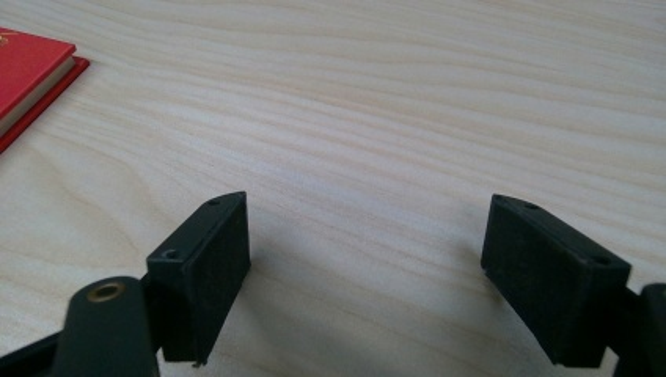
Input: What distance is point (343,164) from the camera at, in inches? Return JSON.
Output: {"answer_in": 4.8}
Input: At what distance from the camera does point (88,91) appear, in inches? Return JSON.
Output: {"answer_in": 5.5}
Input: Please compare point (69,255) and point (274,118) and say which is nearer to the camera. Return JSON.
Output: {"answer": "point (69,255)"}
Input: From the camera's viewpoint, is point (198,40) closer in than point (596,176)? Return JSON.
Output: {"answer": false}
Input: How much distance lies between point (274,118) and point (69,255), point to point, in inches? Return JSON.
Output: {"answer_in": 3.2}
